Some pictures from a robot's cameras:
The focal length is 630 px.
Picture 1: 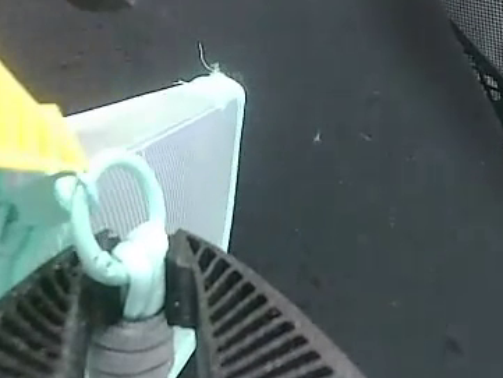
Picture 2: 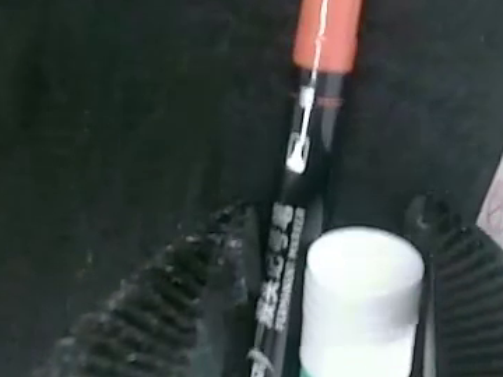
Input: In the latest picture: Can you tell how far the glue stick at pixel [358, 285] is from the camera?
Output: ~104 millimeters
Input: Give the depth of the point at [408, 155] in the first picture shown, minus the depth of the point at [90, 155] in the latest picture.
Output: 321 millimeters
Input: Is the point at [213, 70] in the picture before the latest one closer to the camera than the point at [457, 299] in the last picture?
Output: No
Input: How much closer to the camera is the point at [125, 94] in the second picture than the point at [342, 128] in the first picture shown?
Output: 304 millimeters
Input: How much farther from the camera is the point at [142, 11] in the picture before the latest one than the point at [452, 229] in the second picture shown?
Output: 265 millimeters
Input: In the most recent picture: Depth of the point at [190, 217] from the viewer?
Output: ~123 millimeters
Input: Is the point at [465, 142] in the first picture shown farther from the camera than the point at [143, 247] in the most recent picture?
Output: Yes
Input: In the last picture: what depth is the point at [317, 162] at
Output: ~112 millimeters
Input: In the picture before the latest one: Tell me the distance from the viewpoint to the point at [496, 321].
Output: ~422 millimeters
